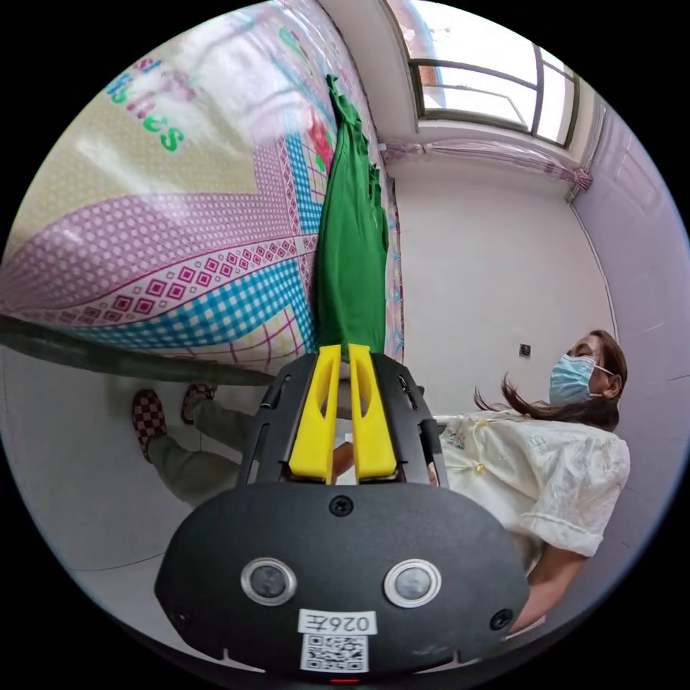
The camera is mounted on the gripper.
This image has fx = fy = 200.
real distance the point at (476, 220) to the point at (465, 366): 1359 mm.
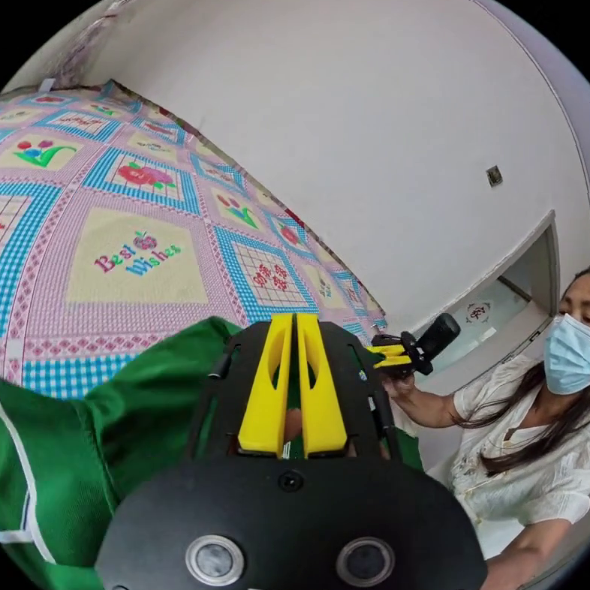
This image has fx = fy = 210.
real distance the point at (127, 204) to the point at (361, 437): 426 mm.
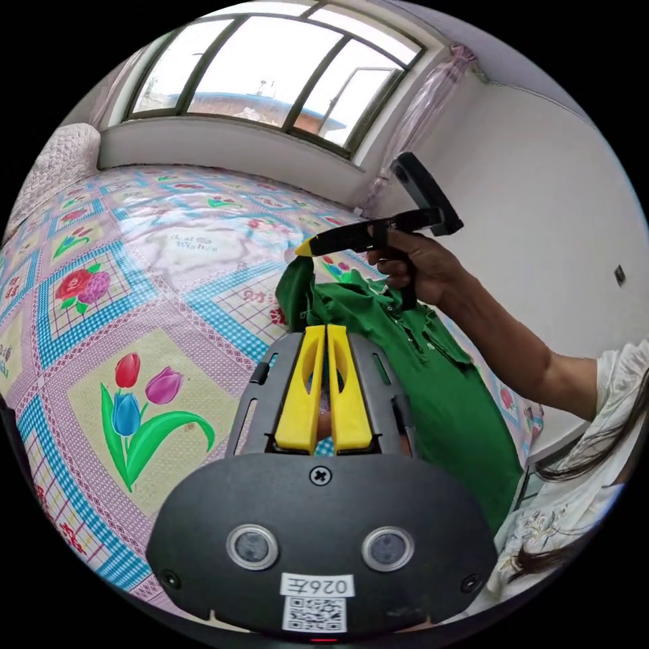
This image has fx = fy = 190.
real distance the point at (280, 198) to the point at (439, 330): 1039 mm.
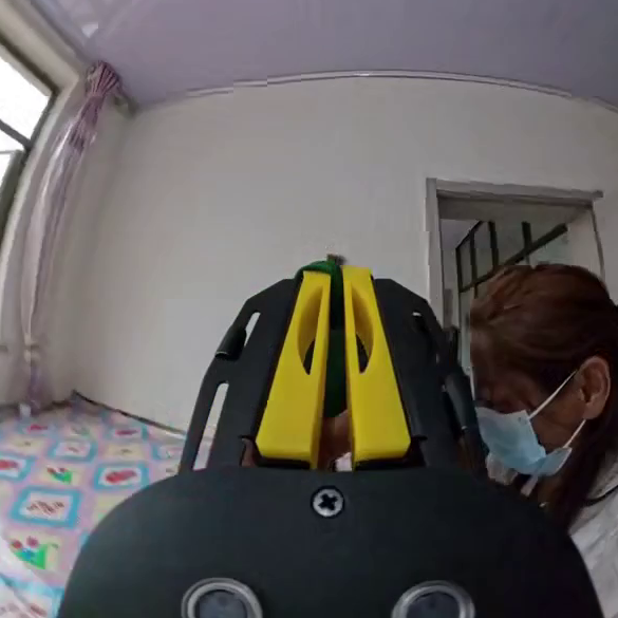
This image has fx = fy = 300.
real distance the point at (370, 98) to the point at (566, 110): 1557 mm.
